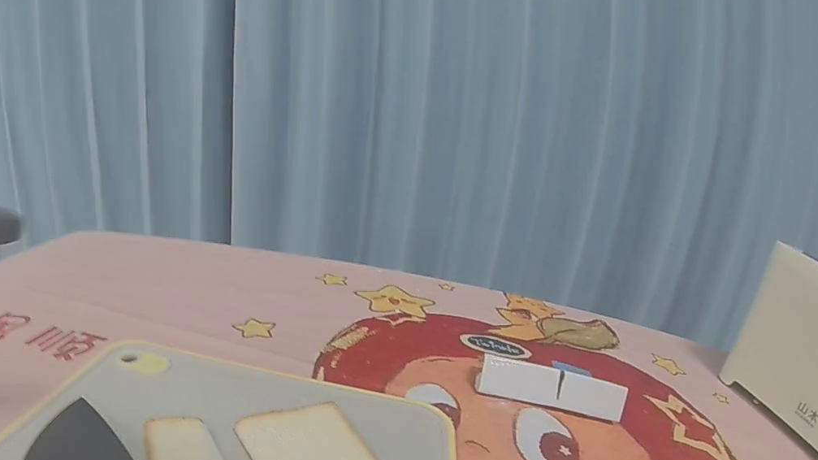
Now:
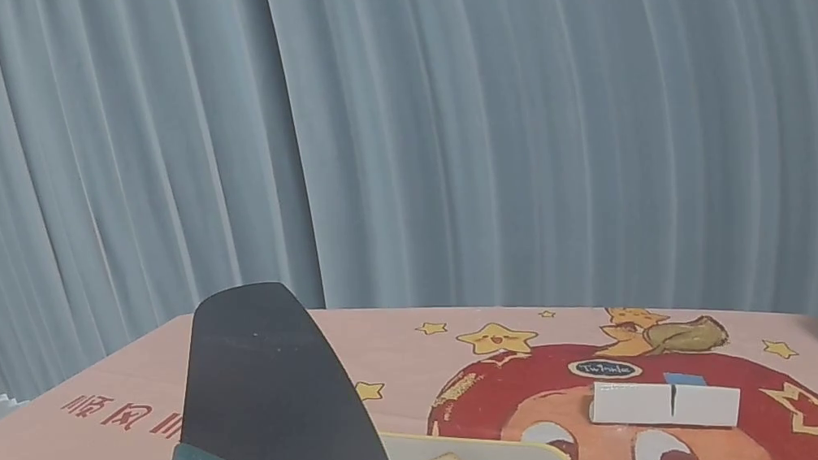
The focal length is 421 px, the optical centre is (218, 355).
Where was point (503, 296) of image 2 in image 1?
[405, 265]
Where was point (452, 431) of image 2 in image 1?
[338, 378]
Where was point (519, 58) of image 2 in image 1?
[474, 45]
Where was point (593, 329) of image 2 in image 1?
[489, 309]
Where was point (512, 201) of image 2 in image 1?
[433, 179]
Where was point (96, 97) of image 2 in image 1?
out of view
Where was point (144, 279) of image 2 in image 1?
[50, 193]
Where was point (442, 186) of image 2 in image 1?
[368, 151]
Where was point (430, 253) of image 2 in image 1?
[344, 213]
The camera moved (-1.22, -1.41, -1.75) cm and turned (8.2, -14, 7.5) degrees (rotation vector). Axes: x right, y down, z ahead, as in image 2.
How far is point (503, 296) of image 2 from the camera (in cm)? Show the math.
In image 1: (405, 265)
Lens distortion: too large to triangulate
Depth by eye ~ 85.5 cm
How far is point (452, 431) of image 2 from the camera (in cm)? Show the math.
In image 1: (338, 378)
Lens distortion: too large to triangulate
Depth by eye ~ 28.5 cm
